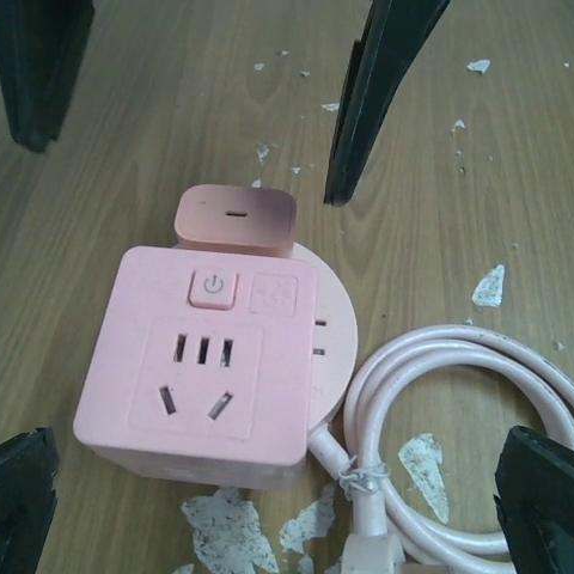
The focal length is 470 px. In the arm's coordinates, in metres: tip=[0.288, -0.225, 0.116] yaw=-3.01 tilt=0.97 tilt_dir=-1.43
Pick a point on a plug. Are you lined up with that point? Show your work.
Plug: at (196, 391)
Where the gripper would land, going straight down: (276, 475)
Gap right in the picture ≈ -0.019 m
Gap up in the picture ≈ 0.021 m
Picture right, in the arm's axes = (cos(yaw), sin(yaw)) = (cos(-3.01), sin(-3.01)) = (-0.991, -0.131)
Picture up, in the arm's axes = (-sin(yaw), cos(yaw)) = (0.131, -0.991)
Move = gap right × picture right + gap up × picture up = -0.019 × (-0.991, -0.131) + 0.021 × (0.131, -0.991) = (0.022, -0.018) m
Goal = tip + move = (0.288, -0.225) + (0.022, -0.018) = (0.310, -0.243) m
Length of the move = √(0.022² + (-0.018)²) = 0.028 m
Lined up (within 0.02 m)? 0.028 ≥ 0.02, so no
